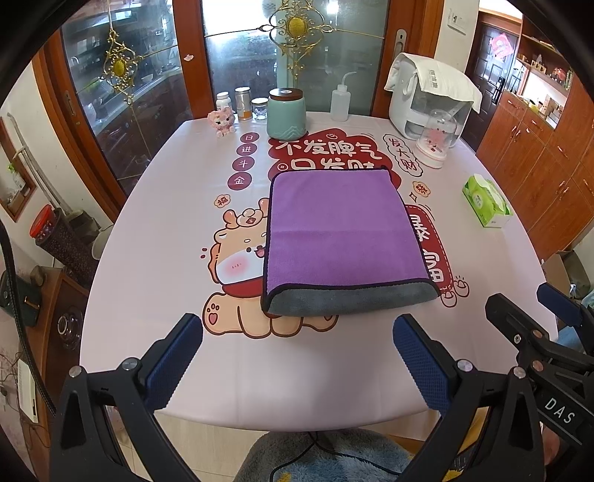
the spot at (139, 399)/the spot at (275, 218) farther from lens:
the spot at (275, 218)
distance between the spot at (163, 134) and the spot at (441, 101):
120.9 centimeters
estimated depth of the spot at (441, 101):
49.3 centimeters
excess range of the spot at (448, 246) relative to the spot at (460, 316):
8.2 centimeters
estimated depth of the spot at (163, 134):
90.2 centimeters
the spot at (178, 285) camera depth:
35.1 centimeters
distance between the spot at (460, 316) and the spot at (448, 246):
15.4 centimeters
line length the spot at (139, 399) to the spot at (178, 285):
33.9 centimeters
